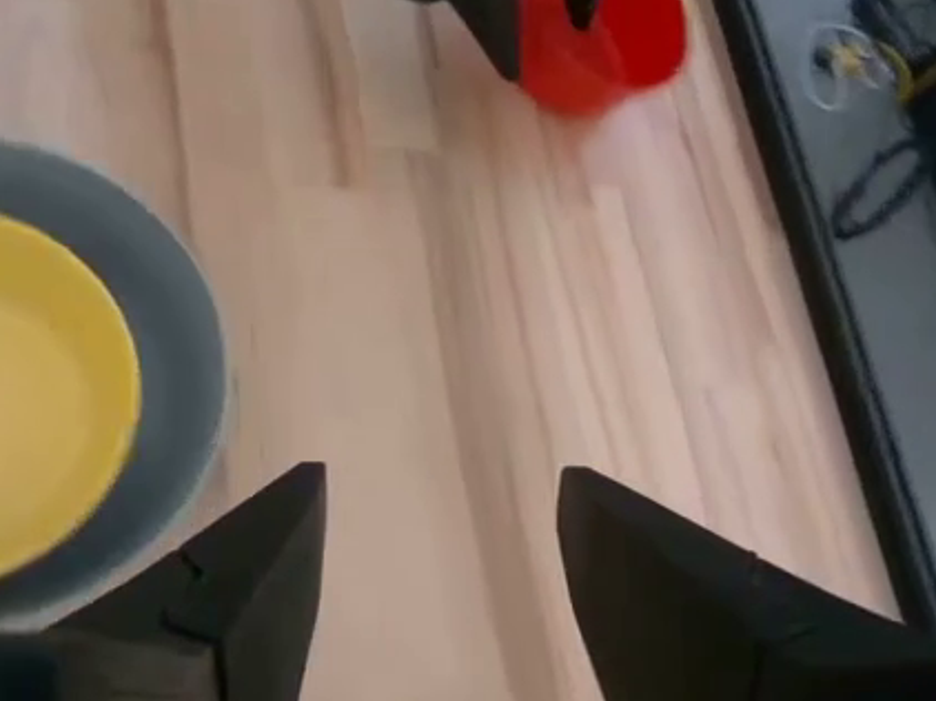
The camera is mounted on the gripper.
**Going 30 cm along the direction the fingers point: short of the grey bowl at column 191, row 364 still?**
Nope.

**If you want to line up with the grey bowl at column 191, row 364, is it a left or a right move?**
left

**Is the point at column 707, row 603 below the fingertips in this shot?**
Yep.

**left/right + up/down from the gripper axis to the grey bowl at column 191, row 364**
Left 8.3 cm, then down 3.5 cm.

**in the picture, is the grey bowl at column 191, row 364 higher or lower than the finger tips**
Higher.

